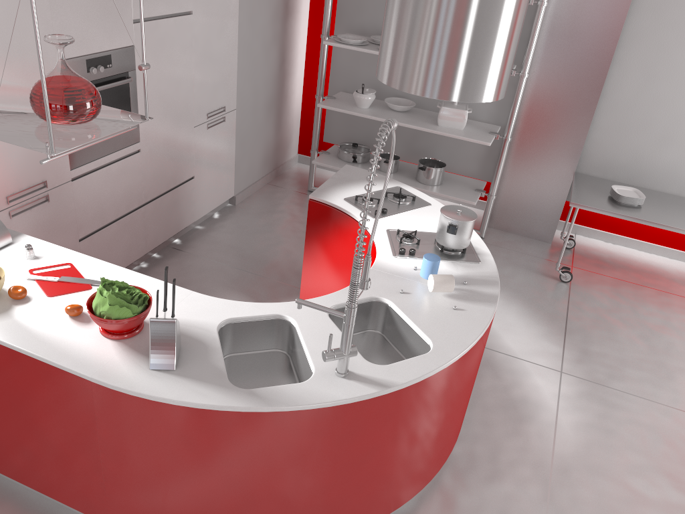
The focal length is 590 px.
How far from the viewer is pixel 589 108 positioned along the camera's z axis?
4704 mm

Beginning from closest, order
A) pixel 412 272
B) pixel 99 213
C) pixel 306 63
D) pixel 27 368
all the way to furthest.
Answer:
pixel 27 368, pixel 412 272, pixel 99 213, pixel 306 63

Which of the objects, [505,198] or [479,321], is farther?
[505,198]

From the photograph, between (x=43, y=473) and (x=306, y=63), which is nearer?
(x=43, y=473)

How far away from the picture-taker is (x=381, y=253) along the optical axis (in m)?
2.97

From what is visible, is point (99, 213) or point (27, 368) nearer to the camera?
point (27, 368)

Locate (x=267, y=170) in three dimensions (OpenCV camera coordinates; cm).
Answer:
(-72, -83, 568)

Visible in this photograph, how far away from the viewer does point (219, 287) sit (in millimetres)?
4106

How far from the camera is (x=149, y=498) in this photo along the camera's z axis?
2.22 metres

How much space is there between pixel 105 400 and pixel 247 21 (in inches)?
136

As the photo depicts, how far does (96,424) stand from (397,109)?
145 inches

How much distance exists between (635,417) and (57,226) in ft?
11.4

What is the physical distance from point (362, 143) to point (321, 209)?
2183mm

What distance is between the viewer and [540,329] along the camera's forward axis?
4.11 m

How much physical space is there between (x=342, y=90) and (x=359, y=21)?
62 cm

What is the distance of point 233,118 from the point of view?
15.8 feet

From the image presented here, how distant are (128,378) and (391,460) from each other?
1.07m

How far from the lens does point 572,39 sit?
14.9 feet

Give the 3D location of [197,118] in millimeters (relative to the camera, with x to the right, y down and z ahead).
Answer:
(-1060, -1006, 4322)

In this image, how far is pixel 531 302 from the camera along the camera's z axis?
441 cm

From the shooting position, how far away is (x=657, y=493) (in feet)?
9.75

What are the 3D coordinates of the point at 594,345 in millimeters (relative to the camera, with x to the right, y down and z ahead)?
(1708, 596, 4022)

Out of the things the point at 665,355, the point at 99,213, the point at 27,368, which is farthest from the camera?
the point at 665,355
